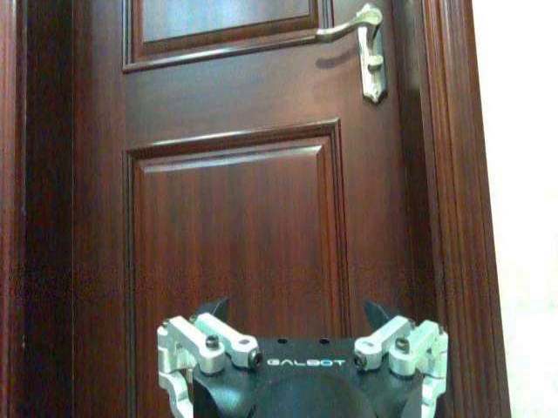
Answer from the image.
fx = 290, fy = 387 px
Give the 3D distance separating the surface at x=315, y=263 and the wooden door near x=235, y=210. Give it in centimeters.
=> Approximately 17.8 centimeters
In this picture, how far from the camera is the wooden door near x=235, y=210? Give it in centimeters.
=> Approximately 57.8 centimeters
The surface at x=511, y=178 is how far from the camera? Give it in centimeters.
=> Approximately 43.2 centimeters
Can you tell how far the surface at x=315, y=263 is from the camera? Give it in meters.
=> Approximately 0.551 meters
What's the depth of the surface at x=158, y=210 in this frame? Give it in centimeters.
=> Approximately 59.8 centimeters
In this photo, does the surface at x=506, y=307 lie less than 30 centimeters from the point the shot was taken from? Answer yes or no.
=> No
